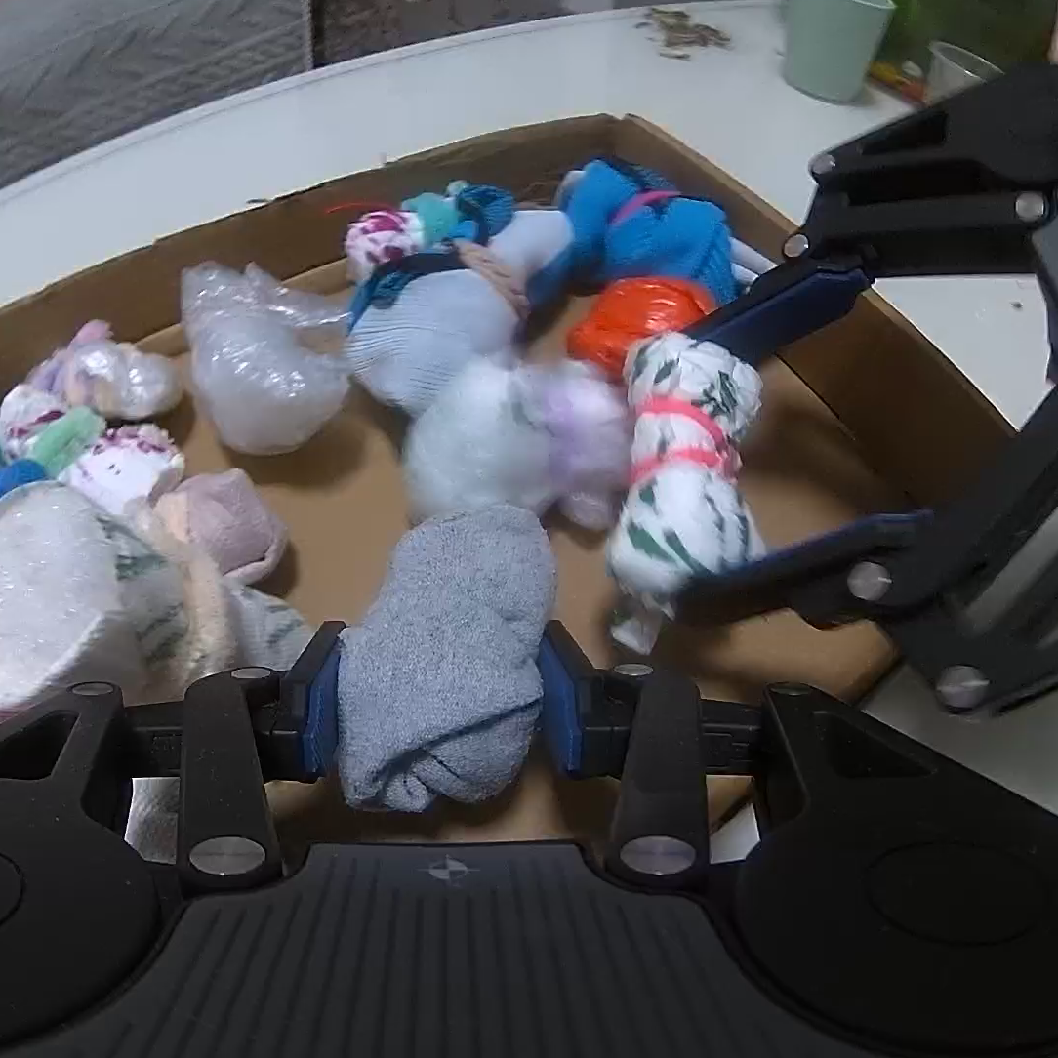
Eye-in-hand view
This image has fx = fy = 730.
Suppose this picture is shown in an ordinary, unmirrored preview. Does the sock at (440, 686) appear on the left or right side of the mint cup?
1: left
2: right

1: left

Cutting away the image from the bottom up, is the sock at (440, 686) gone before the mint cup?
1: no
2: yes

2: yes

Suppose a haze effect is added that grows stronger toward the bottom of the picture; which of the sock at (440, 686) or the mint cup looks hazier?
1: the sock
2: the mint cup

1: the sock

If the mint cup stays put and the sock at (440, 686) is nudged so they touch, which way is the sock at (440, 686) nudged, left or right, as the camera sees it?
1: right
2: left

1: right

